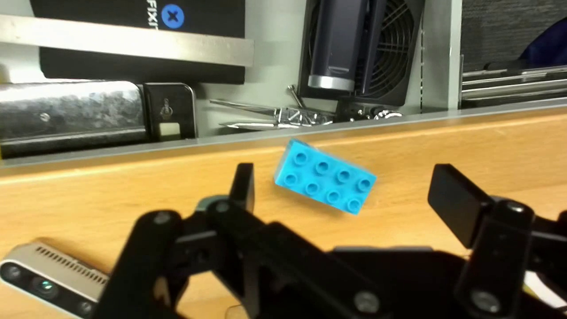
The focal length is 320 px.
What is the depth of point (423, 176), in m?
0.25
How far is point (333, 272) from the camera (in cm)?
7.5
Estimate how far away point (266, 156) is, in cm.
23.5
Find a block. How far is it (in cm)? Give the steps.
Pixel: (325, 177)
Edge pixels: (315, 200), (334, 157)
Size in the image = sqrt((334 - 315)^2 + (200 - 157)^2) = 47 px
Actual size ≈ 3.3 cm
Depth = focal length * actual size / size in the image = 320 * 3.3 / 47 = 22.5 cm
